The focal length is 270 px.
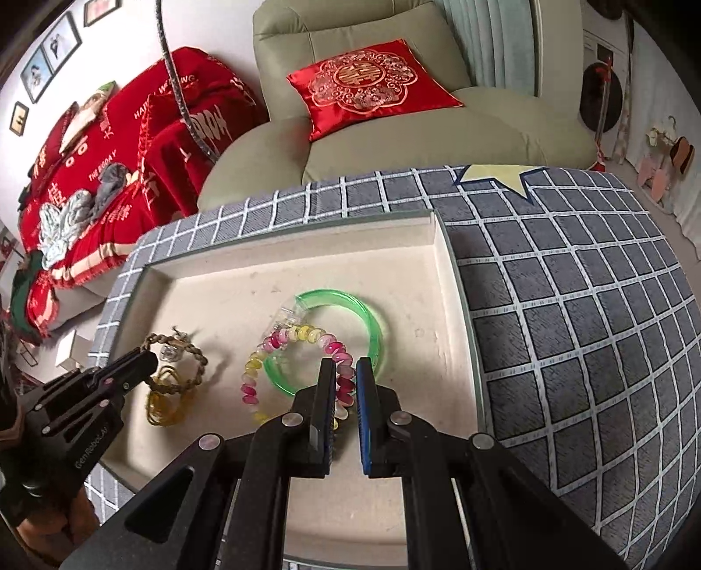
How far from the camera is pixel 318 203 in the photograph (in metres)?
0.267

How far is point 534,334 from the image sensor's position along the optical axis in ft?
0.477

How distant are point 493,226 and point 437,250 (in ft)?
0.219

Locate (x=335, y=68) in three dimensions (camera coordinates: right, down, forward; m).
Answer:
(-0.023, -0.679, 0.575)

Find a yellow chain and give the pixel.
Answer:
(164, 405)

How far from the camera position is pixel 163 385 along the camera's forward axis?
6.63 inches

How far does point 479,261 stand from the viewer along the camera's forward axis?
0.606 ft

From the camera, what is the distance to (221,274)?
0.236 m

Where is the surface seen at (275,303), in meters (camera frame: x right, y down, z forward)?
(-0.052, 0.003, 0.203)

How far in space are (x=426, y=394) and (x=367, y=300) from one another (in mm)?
76

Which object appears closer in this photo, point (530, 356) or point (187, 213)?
point (530, 356)

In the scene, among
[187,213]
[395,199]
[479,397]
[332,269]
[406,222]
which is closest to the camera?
[479,397]

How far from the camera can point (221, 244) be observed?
0.708ft

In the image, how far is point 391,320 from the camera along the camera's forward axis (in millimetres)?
175

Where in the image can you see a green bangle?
(372, 319)

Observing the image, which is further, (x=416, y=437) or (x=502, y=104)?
(x=502, y=104)

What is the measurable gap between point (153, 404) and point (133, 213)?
895mm

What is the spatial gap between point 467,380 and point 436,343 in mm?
39

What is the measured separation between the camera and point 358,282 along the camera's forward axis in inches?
7.75
